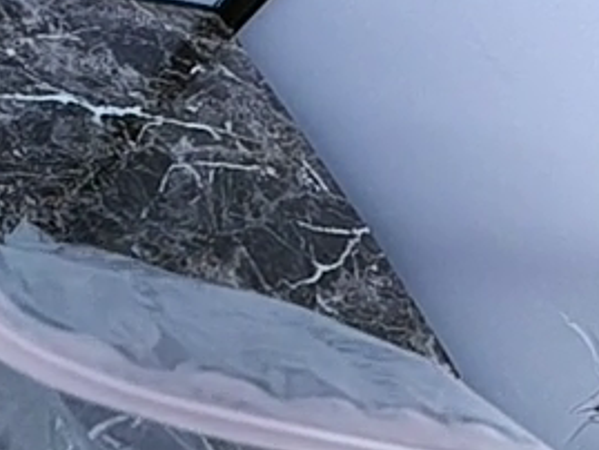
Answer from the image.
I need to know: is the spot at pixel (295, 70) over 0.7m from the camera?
yes

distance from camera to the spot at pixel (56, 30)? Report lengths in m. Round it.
0.59

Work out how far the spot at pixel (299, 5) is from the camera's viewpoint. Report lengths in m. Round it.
0.88

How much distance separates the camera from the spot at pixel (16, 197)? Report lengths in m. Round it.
0.45

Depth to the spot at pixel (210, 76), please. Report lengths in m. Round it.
0.73

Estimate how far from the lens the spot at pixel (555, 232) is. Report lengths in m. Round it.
0.75

